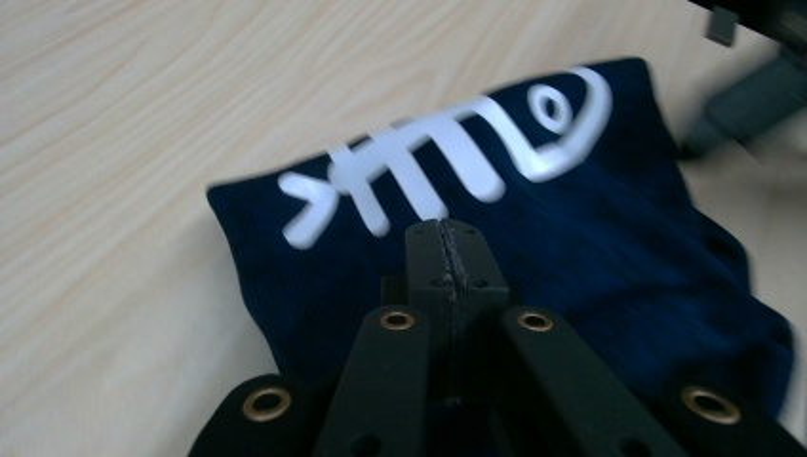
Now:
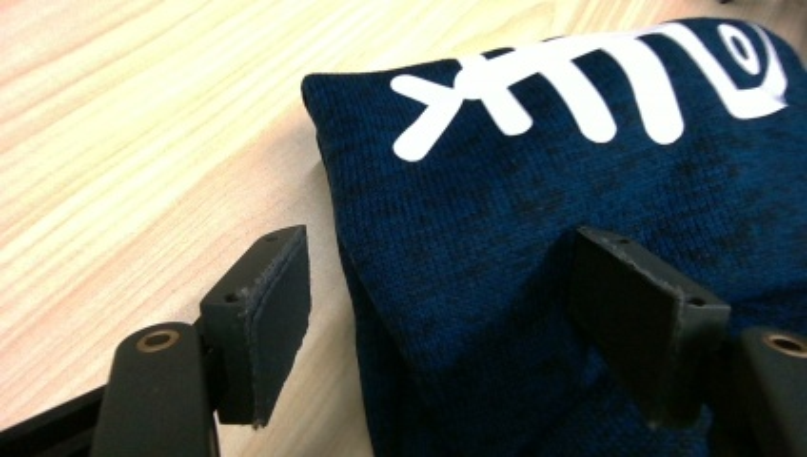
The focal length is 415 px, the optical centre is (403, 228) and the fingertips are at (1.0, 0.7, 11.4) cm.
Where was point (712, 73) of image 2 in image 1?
[513, 142]
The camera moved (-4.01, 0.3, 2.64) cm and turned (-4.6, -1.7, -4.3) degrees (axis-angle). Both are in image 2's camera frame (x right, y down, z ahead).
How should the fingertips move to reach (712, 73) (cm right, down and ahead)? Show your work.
In image 1: (513, 142)
Lens distortion: small
Corrected for the turn = (513, 142) rotated by (4.6, 1.7, 4.3) degrees = (536, 115)
Disparity in x = 536 - 712 = -176 px
Pixels from centre = 536 - 403 = 133 px
Depth = (focal length * move right - pixels from centre * move ahead) / disparity = (415 * (-4.01) - 133 * 2.64) / (-176) = (-1664.15 - 351.12) / (-176) = -2015.27 / (-176) = 11.5 cm
Right of the camera = (x - centre x) * depth / focal length = (712 - 403) * 11.5 / 415 = 8.6 cm
Down from the camera = (y - centre y) * depth / focal length = (73 - 228) * 11.5 / 415 = -4.3 cm
From the fingertips = (right, down, depth) - fingertips = (8.6, -4.3, 11.5) - (1.0, 0.7, 11.4) = (7.6, -5.0, 0.1) cm
If I closed now, would that point be between the fingertips? no
